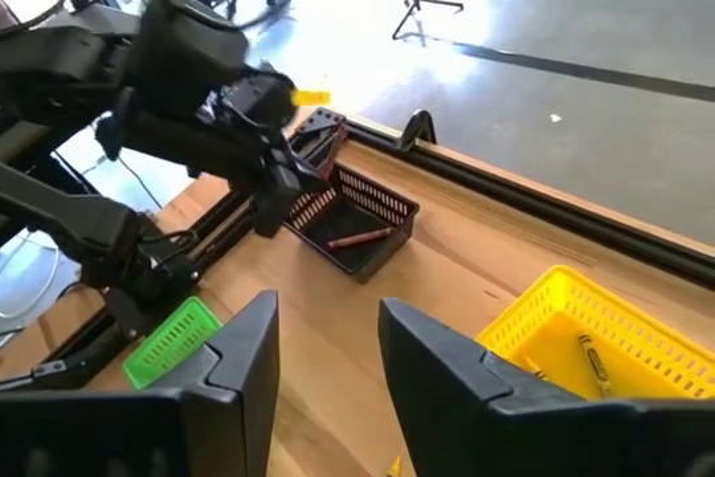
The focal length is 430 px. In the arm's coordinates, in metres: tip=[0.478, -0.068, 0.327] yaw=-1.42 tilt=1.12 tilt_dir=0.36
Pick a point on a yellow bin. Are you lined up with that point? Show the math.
Yellow bin: pixel (583, 347)
Where the gripper would land if lowered vertically: below the image
Gap right in the image ≈ 0.126 m
Gap up in the image ≈ 0.118 m
Image right, in the arm's axes = (cos(yaw), sin(yaw)) = (cos(-1.42), sin(-1.42)) = (0.150, -0.989)
Image up, in the arm's axes = (-sin(yaw), cos(yaw)) = (0.989, 0.150)
Move = gap right * image right + gap up * image up = 0.126 * (0.150, -0.989) + 0.118 * (0.989, 0.150) = (0.136, -0.107) m
Target = tip + move = (0.478, -0.068) + (0.136, -0.107) = (0.614, -0.175) m
Distance to move = sqrt(0.136^2 + (-0.107)^2) = 0.173 m
Lined up (within 0.02 m)? 0.173 >= 0.02, so no
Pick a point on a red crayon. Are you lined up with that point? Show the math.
Red crayon: pixel (354, 240)
Where the gripper would land if lowered vertically: below the image
Gap right in the image ≈ -0.066 m
Gap up in the image ≈ 0.292 m
Image right, in the arm's axes = (cos(yaw), sin(yaw)) = (cos(-1.42), sin(-1.42)) = (0.150, -0.989)
Image up, in the arm's axes = (-sin(yaw), cos(yaw)) = (0.989, 0.150)
Move = gap right * image right + gap up * image up = -0.066 * (0.150, -0.989) + 0.292 * (0.989, 0.150) = (0.279, 0.109) m
Target = tip + move = (0.478, -0.068) + (0.279, 0.109) = (0.757, 0.041) m
Distance to move = sqrt(0.279^2 + 0.109^2) = 0.300 m
Lined up (within 0.02 m)? 0.300 >= 0.02, so no
